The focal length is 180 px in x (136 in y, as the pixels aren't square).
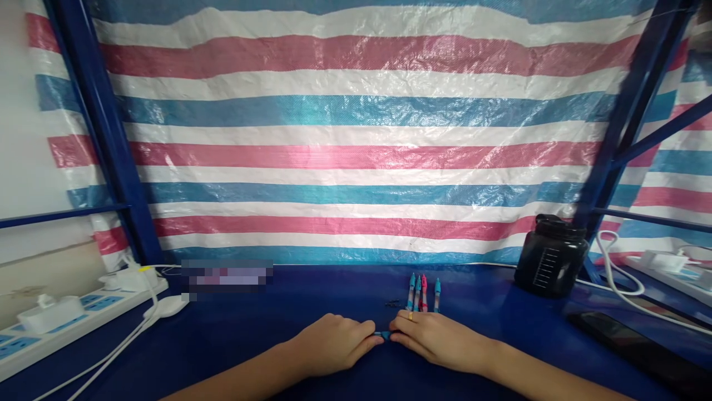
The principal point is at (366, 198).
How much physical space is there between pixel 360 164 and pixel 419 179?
6.59 inches

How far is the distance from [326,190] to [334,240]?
21.2cm

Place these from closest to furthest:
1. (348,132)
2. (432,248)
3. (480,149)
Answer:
(348,132)
(480,149)
(432,248)

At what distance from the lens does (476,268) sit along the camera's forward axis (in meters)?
0.532

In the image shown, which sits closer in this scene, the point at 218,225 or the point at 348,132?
the point at 348,132

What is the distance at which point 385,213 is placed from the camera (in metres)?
0.527

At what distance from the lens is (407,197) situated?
0.503 meters

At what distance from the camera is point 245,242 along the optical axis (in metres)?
0.567

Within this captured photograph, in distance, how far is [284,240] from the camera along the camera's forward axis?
0.566 m

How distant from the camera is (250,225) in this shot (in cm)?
57.3

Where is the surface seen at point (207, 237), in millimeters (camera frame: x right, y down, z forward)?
(-495, 160, 554)

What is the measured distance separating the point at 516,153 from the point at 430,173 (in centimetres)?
21.8

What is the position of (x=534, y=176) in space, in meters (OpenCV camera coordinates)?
(0.422, -0.072, 0.444)

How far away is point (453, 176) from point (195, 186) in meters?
0.724

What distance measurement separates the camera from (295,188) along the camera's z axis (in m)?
0.505

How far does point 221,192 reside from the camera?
20.41 inches

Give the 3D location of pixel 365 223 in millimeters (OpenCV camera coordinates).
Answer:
(-2, 98, 532)

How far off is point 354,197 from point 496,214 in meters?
0.388

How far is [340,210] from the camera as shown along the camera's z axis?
1.731 ft

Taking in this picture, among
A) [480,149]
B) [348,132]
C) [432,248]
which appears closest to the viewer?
[348,132]

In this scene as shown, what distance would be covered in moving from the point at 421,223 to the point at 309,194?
34.6 cm

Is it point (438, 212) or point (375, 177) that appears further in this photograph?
point (438, 212)
